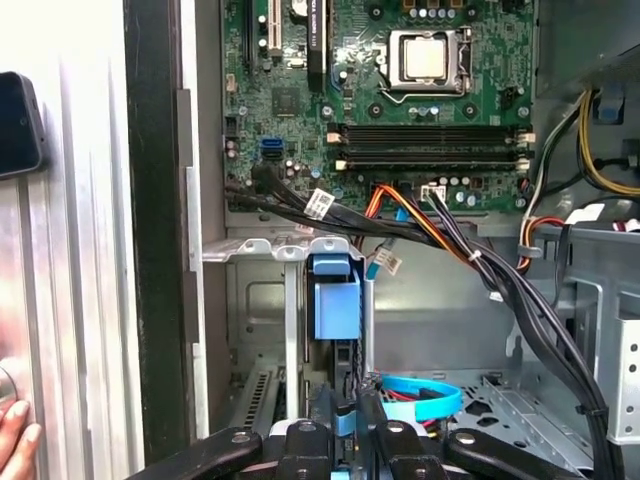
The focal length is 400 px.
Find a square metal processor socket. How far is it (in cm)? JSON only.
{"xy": [425, 54], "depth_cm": 30.7}
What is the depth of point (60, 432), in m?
0.350
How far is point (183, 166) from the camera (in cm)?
16.6
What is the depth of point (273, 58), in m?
0.308
